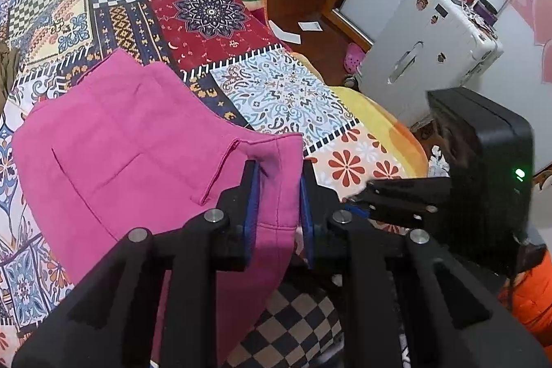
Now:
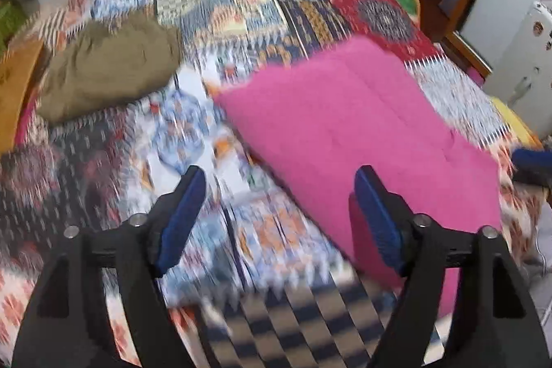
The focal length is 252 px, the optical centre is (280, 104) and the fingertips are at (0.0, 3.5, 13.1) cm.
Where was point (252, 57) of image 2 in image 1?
[59, 81]
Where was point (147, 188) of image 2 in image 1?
out of view
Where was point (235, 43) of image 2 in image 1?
[46, 67]
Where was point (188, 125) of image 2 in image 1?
[10, 162]
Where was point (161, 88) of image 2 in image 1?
out of view
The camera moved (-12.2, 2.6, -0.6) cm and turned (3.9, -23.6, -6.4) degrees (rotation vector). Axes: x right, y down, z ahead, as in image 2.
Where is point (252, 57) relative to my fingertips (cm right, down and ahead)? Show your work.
Match in image 1: (59, 81)
Lens distortion: too large to triangulate
Estimated depth ≈ 32.1 cm
Right of the camera = (x − centre x) × depth ÷ focal length = (252 − 280) × 32.1 ÷ 252 = -3.6 cm
Down from the camera = (y − centre y) × depth ÷ focal length = (57 − 104) × 32.1 ÷ 252 = -6.0 cm
Offset = (right, down, depth) − fingertips = (-3.6, -6.0, 32.1) − (0.0, 3.5, 13.1) = (-3.6, -9.5, 19.0) cm
Is that point where the fingertips would close? no
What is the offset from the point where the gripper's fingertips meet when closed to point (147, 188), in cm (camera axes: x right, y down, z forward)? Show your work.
Match in image 1: out of view, so can't triangulate
Estimated depth ≈ 19.6 cm
Right of the camera ≈ -12.0 cm
Down from the camera ≈ 7.6 cm
Offset = (right, down, depth) − fingertips = (-12.0, 7.6, 19.6) − (0.0, 3.5, 13.1) = (-12.0, 4.1, 6.5) cm
Is that point where the fingertips would close? no
